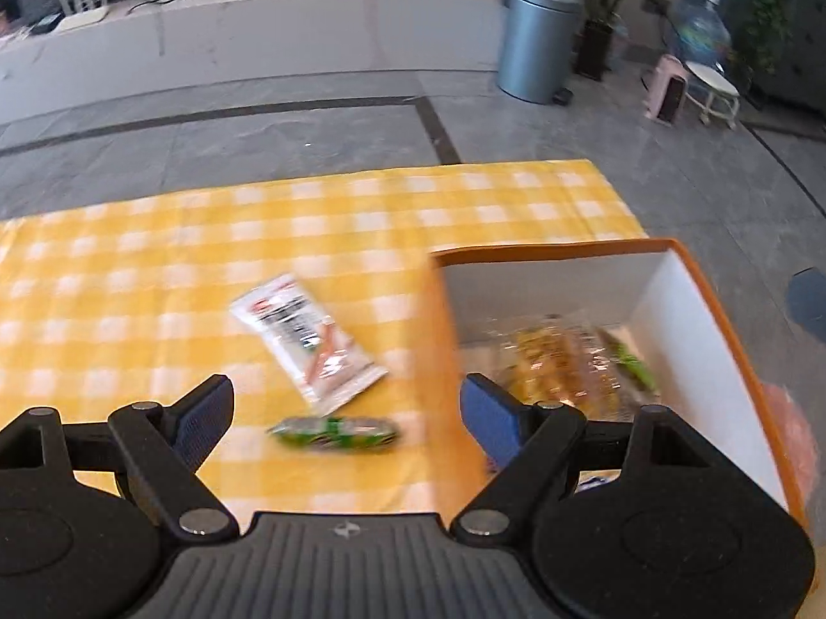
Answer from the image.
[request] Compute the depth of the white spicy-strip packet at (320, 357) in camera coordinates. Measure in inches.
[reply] 14 in.
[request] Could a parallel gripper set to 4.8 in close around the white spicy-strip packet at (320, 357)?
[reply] Yes.
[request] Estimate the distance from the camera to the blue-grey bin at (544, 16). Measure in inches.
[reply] 48 in.
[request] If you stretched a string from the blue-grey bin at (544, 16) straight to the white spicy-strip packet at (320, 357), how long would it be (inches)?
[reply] 53 in.
